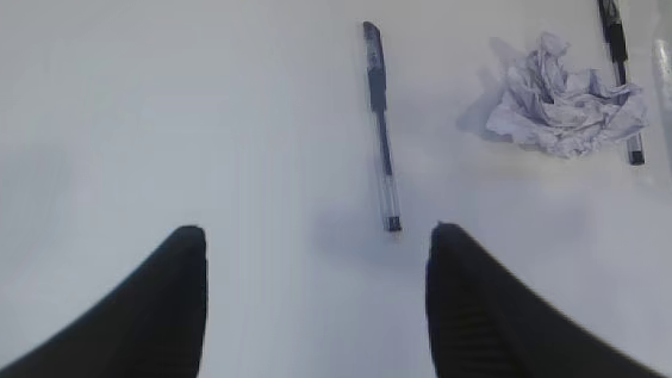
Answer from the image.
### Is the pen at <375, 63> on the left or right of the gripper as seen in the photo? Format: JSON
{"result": "right"}

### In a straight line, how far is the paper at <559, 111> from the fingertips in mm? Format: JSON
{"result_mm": 326}

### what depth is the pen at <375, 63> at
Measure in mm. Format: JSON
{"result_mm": 415}

